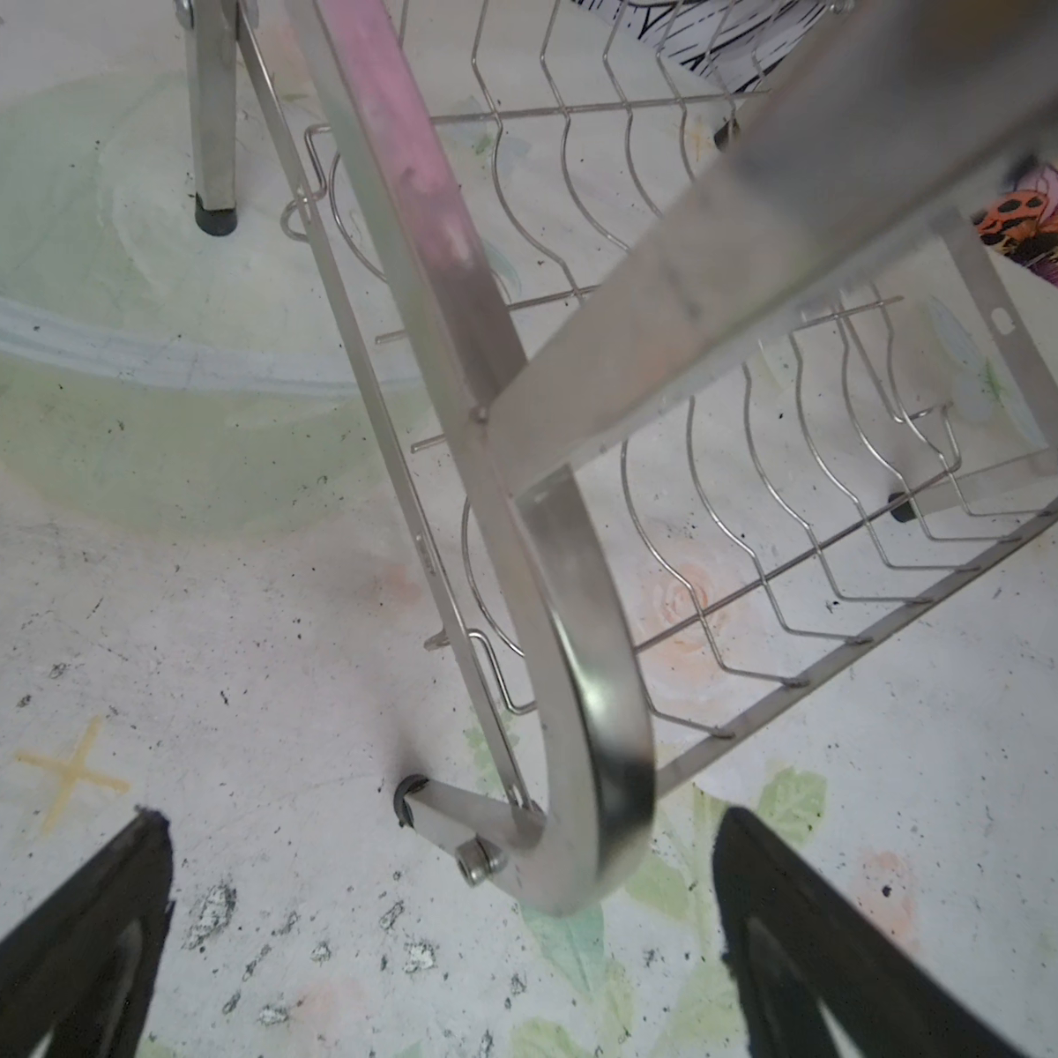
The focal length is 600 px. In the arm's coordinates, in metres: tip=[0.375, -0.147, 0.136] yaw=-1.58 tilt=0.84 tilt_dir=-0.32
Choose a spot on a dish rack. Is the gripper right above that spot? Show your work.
Dish rack: at (592, 715)
Spot straight below the gripper: (326, 783)
Error right in the image ≈ 0.020 m
Error up in the image ≈ 0.019 m
Image right, in the arm's axes = (cos(yaw), sin(yaw)) = (cos(-1.58), sin(-1.58)) = (-0.009, -1.000)
Image up, in the arm's axes = (-sin(yaw), cos(yaw)) = (1.000, -0.009)
Move = error right · image right + error up · image up = 0.020 · (-0.009, -1.000) + 0.019 · (1.000, -0.009) = (0.019, -0.020) m
Target = tip + move = (0.375, -0.147) + (0.019, -0.020) = (0.394, -0.167) m
Distance to move = √(0.019² + (-0.020)²) = 0.028 m
Lined up (within 0.02 m)? 0.028 ≥ 0.02, so no
